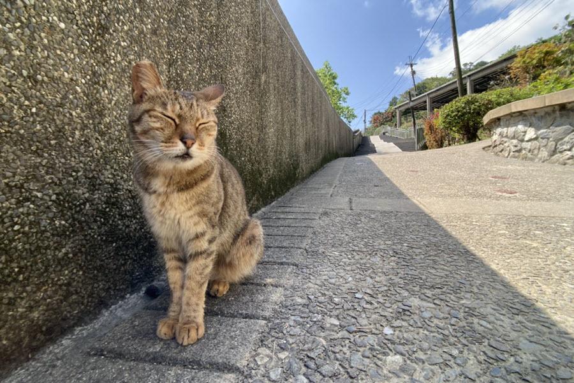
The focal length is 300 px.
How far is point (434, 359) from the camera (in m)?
0.336
